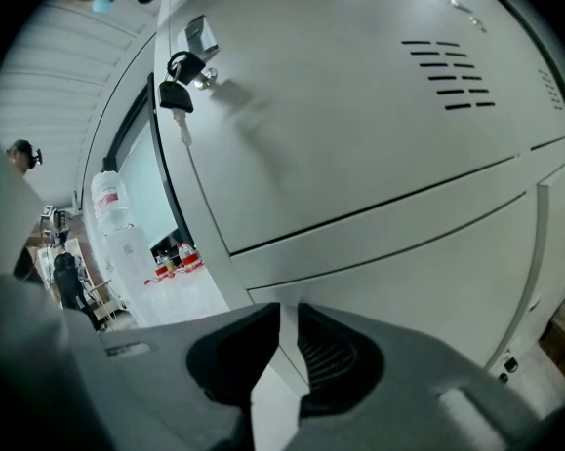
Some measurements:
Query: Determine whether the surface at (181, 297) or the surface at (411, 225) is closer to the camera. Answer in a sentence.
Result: Comparing the surface at (181, 297) and the surface at (411, 225), the smaller distance from the camera belongs to the surface at (411, 225).
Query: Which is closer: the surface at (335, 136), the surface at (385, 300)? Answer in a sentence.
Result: Looking at the surface at (335, 136) and the surface at (385, 300), what sits nearer the lens is the surface at (335, 136).
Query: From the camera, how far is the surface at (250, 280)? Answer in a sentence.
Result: Measured from the camera, the surface at (250, 280) is 0.110 metres away.
